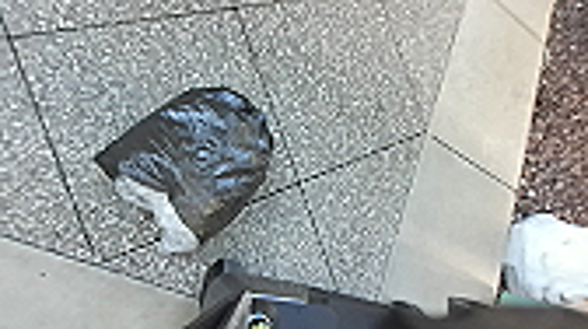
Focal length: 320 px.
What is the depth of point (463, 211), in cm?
128.2
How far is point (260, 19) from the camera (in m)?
1.01
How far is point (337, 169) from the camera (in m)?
1.06
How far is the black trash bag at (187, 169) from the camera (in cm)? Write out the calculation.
Physical size ≈ 34.0 cm
Edges: (141, 205), (261, 113)
Size in pixels = √((261 - 141)² + (205 - 113)²) = 151 px
Depth = focal length · physical size / size in pixels = 320 · 34.0 / 151 = 72.1 cm
